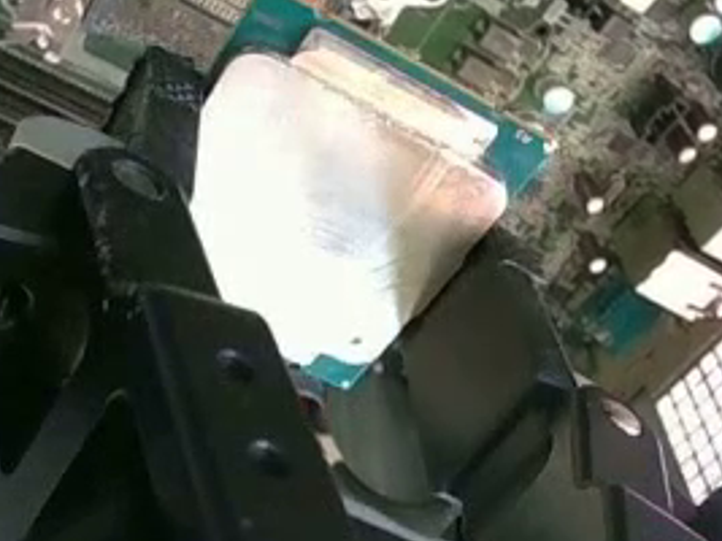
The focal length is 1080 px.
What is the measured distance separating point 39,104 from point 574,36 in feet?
0.484

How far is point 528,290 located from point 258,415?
6.8cm

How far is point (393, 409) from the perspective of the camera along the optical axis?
0.351 metres

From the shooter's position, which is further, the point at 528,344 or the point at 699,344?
the point at 699,344

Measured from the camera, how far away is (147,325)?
0.277 ft

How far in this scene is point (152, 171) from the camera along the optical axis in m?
0.113

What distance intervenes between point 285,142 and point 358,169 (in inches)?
0.41

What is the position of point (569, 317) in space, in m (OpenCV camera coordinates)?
(0.066, 0.015, 0.351)

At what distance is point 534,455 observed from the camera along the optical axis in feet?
0.401

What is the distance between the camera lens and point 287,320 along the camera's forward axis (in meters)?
0.156

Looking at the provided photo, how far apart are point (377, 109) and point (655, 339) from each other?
0.718 feet

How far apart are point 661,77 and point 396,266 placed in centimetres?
17.7

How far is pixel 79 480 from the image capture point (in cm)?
9.0

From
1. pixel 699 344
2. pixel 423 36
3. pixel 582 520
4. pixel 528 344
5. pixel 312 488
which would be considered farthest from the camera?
pixel 699 344

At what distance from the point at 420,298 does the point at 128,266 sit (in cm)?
6.8

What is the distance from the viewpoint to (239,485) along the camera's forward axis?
2.89 inches

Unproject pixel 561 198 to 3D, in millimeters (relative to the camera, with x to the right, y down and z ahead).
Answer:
(58, -21, 324)

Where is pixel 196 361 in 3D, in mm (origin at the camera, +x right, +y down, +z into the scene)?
(-13, 7, 83)

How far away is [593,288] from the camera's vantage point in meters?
0.344

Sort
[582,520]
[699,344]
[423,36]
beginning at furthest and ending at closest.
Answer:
1. [699,344]
2. [423,36]
3. [582,520]

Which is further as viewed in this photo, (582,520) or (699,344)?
(699,344)

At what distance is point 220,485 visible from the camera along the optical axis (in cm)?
7.2
